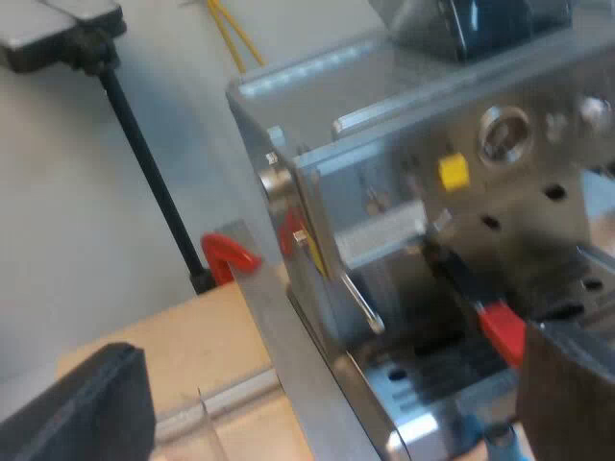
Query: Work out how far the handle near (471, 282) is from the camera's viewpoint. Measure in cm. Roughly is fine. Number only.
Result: 43
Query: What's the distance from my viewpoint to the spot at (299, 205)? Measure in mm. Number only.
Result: 412
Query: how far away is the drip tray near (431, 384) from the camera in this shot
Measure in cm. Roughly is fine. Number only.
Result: 54
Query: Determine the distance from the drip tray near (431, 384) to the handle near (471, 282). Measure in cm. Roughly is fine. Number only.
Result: 15
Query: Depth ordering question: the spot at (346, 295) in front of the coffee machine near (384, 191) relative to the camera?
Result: No.
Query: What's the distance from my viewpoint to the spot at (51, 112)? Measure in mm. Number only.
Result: 1117
